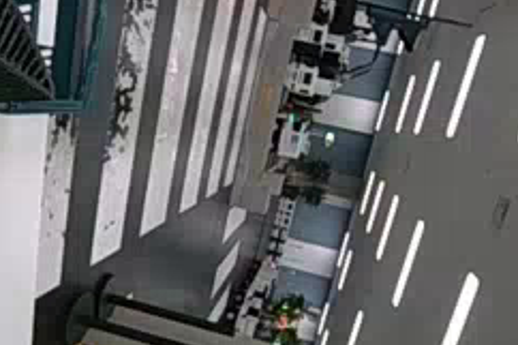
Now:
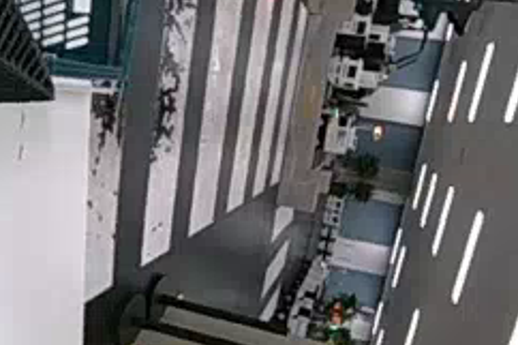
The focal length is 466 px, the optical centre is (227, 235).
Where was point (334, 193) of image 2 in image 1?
[287, 196]
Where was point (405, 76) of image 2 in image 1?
[358, 85]
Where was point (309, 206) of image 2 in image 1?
[261, 208]
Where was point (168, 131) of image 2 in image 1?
[122, 131]
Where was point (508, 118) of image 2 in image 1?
[449, 134]
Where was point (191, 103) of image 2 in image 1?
[147, 105]
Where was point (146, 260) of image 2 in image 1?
[96, 258]
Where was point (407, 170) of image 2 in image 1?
[357, 176]
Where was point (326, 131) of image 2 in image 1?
[280, 135]
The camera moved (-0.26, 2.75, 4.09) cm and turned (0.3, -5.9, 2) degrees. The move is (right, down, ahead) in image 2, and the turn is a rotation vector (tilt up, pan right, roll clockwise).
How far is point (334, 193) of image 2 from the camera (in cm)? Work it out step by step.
Match in image 1: (287, 196)
Lens distortion: small
With the camera's turn undone = (287, 196) rotated by (-0.3, 5.9, -2) degrees = (335, 195)
Parallax in y = 195 - 193 = 2 px, too small to triangulate
Depth by eye ≈ 1467.3 cm
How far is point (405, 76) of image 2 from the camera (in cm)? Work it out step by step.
Match in image 1: (358, 85)
Lens distortion: small
With the camera's turn undone = (358, 85) rotated by (-0.3, 5.9, -2) degrees = (406, 77)
Parallax in x = 406 - 405 = 1 px, too small to triangulate
Depth by eye ≈ 1331.4 cm
